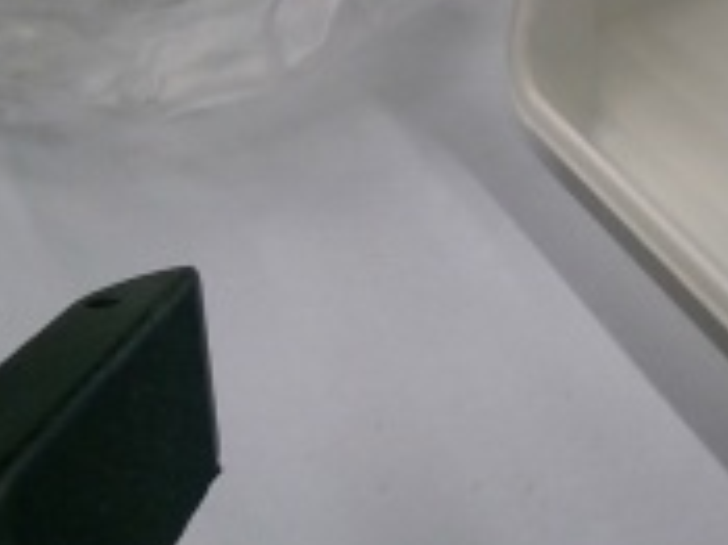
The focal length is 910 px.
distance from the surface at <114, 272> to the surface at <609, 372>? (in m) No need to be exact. 0.12
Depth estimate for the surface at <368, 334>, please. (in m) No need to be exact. 0.21
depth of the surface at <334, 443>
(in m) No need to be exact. 0.19
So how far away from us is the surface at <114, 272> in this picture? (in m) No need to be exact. 0.23
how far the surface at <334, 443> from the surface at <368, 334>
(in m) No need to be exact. 0.03
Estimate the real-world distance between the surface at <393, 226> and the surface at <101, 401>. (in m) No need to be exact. 0.15
